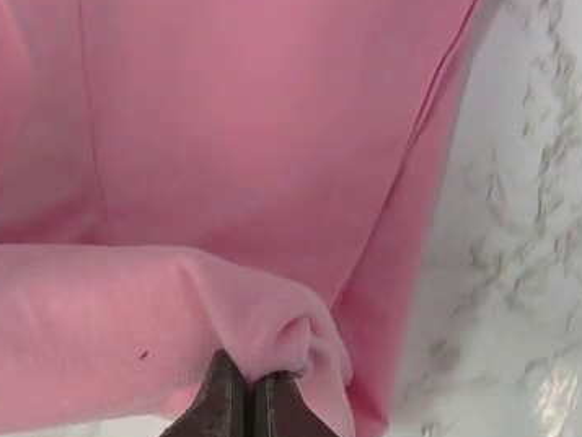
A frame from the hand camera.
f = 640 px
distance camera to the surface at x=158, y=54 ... 288 millimetres
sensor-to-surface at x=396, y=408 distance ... 260 millimetres
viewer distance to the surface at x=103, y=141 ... 294 millimetres
